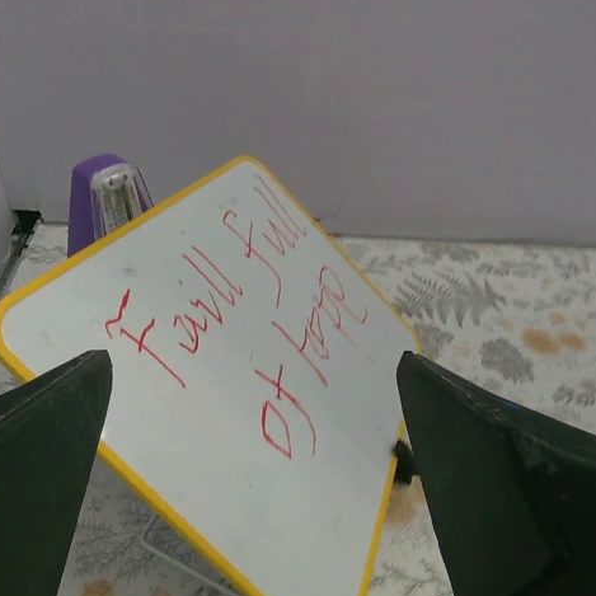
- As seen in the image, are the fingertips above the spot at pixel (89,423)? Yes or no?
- yes
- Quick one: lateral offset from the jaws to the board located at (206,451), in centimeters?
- 3.0 centimeters to the left
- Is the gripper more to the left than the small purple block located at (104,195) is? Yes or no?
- no
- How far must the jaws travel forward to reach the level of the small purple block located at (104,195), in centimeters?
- 21.3 centimeters
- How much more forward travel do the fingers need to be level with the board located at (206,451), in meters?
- 0.038 meters
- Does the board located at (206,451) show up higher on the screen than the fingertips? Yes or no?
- no
